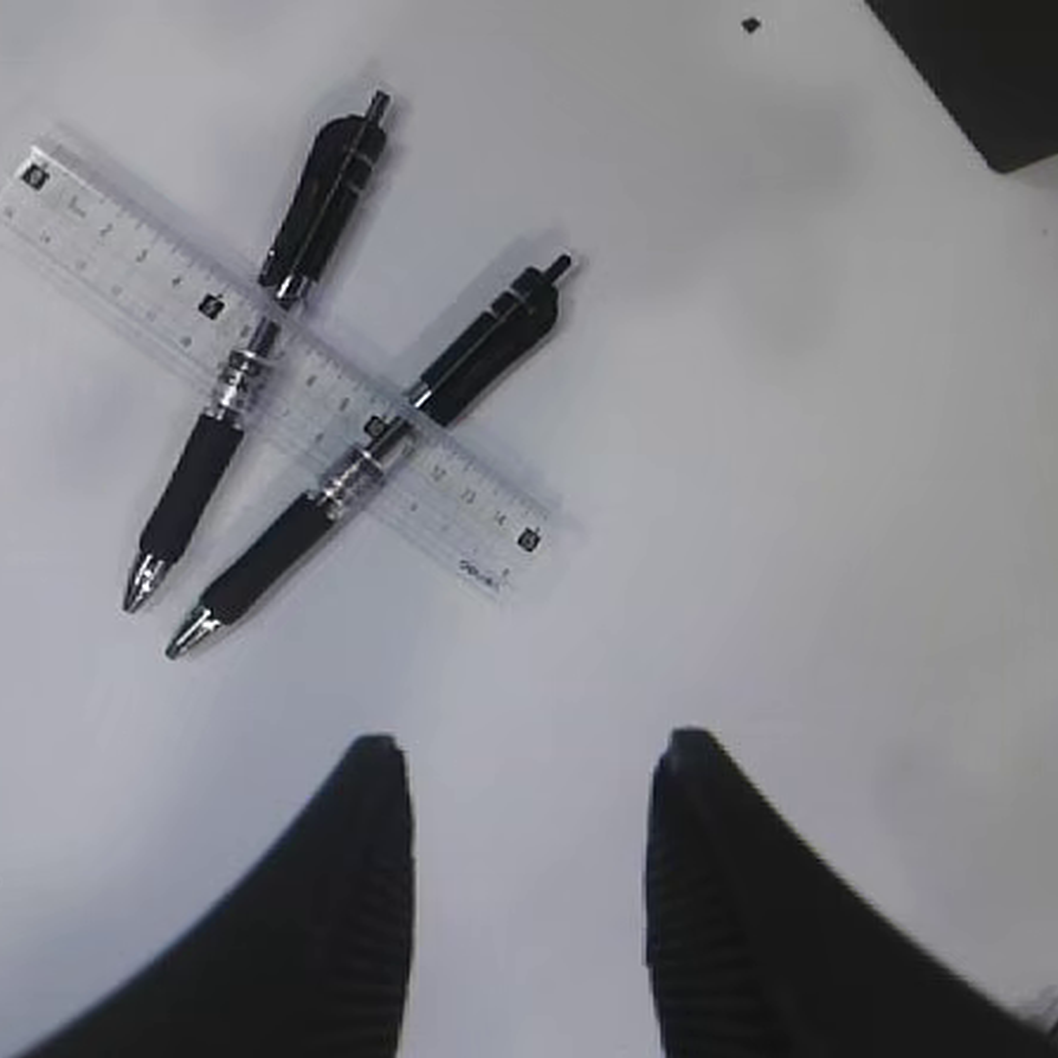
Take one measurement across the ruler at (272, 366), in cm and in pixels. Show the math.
Physical size ~ 16.4 cm
Opposite edges: (10, 172), (535, 561)
Apparent size = sqrt((535 - 10)**2 + (561 - 172)**2) = 653 px
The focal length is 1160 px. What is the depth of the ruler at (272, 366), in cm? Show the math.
Depth = focal length * physical size / apparent size = 1160 * 16.4 / 653 = 29.1 cm
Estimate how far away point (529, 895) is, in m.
0.324
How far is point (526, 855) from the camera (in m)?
0.323
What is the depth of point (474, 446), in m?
0.314
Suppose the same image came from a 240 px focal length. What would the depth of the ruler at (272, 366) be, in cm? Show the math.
Depth = focal length * physical size / apparent size = 240 * 16.4 / 653 = 6.0 cm
